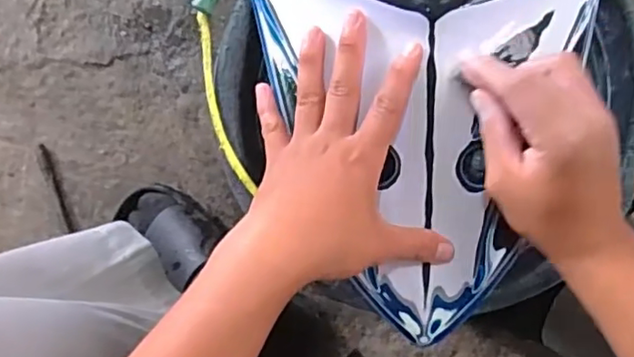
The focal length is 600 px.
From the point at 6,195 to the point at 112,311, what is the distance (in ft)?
1.191

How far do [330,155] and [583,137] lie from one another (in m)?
0.155

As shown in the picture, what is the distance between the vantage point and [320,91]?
1.356 ft

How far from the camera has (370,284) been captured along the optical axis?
429 millimetres

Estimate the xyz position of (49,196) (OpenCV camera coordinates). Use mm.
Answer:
(-308, 21, 746)

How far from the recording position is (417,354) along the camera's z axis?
692mm

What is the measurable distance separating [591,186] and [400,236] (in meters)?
0.122

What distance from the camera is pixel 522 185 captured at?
0.350 meters

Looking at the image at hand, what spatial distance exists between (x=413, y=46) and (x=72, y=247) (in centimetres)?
32.8

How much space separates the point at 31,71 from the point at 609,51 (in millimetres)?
644

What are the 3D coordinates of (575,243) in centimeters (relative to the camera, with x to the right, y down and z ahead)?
(15.6, 3.9, 34.4)

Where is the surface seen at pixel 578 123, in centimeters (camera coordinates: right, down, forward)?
(14.8, -3.1, 32.2)

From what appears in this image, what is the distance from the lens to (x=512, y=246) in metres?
0.417

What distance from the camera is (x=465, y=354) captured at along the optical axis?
0.680 m

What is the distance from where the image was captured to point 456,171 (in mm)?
405

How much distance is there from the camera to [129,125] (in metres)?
0.737

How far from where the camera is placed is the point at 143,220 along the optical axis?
2.257 ft

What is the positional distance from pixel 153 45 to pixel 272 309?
0.488 meters

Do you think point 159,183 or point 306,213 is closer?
point 306,213

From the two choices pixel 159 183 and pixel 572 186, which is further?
pixel 159 183
